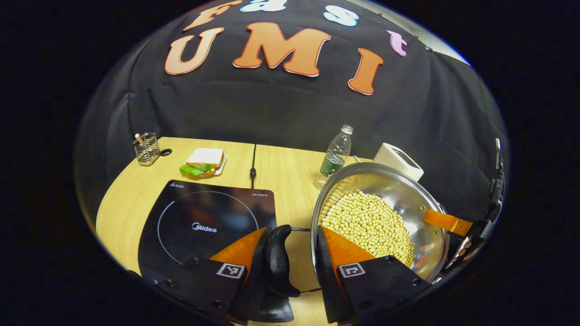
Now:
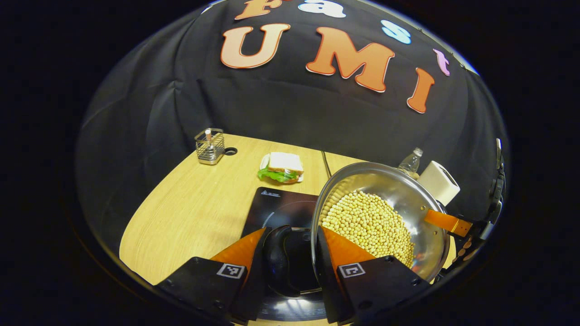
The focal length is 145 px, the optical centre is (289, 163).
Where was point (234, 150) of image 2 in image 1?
[170, 151]
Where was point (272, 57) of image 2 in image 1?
[203, 60]
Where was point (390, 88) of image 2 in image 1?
[325, 71]
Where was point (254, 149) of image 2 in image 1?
[187, 148]
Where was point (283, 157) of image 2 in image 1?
[206, 152]
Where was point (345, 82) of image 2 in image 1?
[274, 71]
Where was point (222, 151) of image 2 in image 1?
[157, 152]
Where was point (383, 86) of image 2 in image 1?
[315, 70]
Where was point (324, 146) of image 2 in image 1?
[261, 140]
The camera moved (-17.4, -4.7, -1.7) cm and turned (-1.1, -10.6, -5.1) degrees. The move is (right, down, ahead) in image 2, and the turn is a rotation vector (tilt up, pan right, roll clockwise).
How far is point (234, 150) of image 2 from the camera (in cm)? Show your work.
In image 1: (170, 151)
Lens distortion: too large to triangulate
Depth ≈ 54.3 cm
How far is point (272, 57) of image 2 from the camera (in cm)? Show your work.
In image 1: (203, 60)
Lens distortion: too large to triangulate
Depth ≈ 43.6 cm
